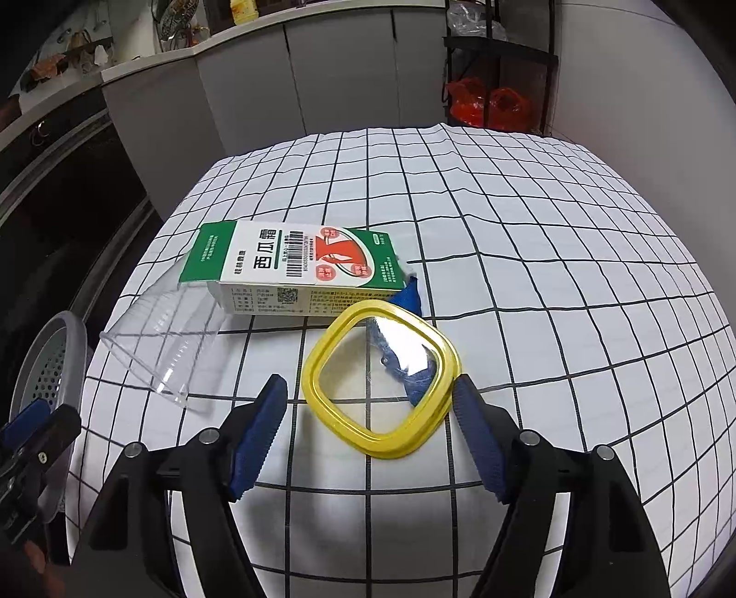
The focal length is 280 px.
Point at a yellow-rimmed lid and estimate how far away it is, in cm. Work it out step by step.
Position in the image: (407, 337)
Edge pixels: (340, 438), (422, 319)
Span in pixels = sqrt((422 - 340)^2 + (438 - 319)^2) = 145 px
Physical span ≈ 6.3 cm
Depth = focal length * physical span / span in pixels = 280 * 6.3 / 145 = 12.2 cm
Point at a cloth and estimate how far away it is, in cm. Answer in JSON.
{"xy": [581, 318], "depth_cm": 15.1}
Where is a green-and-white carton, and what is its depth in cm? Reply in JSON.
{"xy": [256, 268], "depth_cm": 13.4}
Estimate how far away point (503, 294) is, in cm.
16.8
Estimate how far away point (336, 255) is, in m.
0.15
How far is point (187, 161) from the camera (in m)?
0.68
